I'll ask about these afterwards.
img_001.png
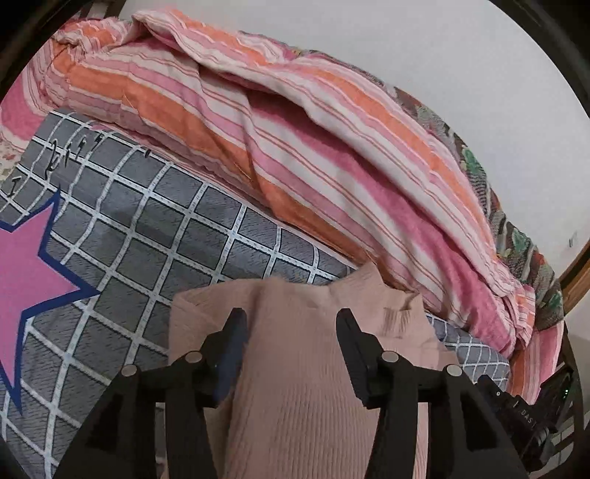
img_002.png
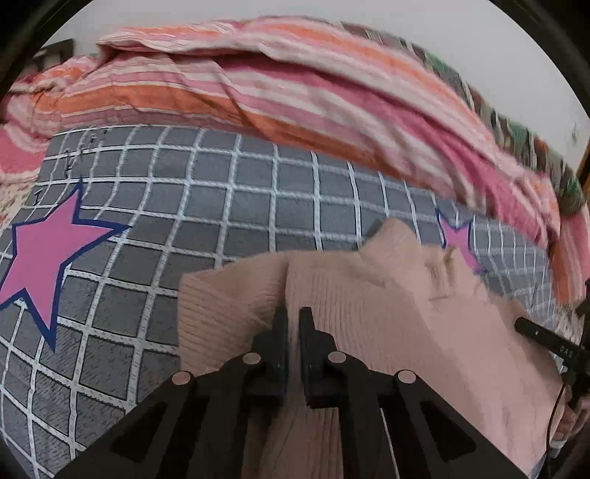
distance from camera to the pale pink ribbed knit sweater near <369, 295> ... 0.14 m
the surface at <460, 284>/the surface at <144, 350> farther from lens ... The surface at <460, 284>
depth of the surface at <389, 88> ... 0.20 m
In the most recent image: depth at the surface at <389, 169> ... 0.26 m
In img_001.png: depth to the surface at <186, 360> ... 0.07 m
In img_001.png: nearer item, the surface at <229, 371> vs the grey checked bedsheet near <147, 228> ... The surface at <229, 371>
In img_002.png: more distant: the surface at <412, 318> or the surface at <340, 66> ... The surface at <340, 66>
